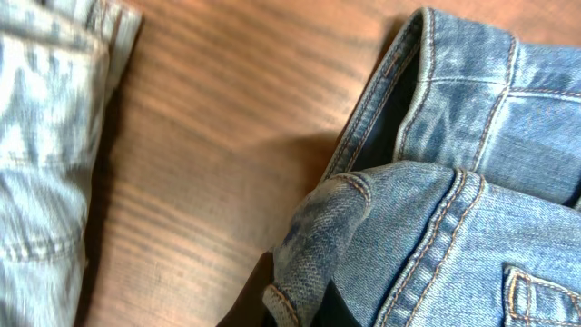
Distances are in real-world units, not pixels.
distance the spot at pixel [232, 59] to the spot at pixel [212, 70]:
0.4 inches
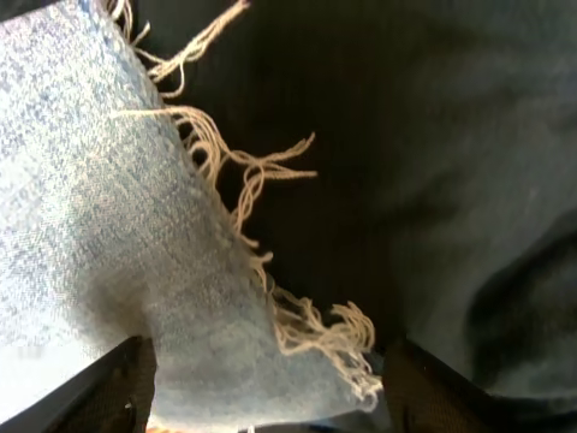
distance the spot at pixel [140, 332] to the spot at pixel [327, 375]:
2.0 inches
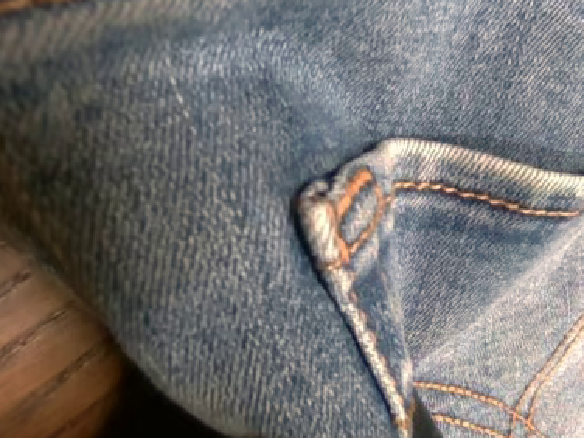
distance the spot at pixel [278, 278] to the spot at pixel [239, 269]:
0.2 inches
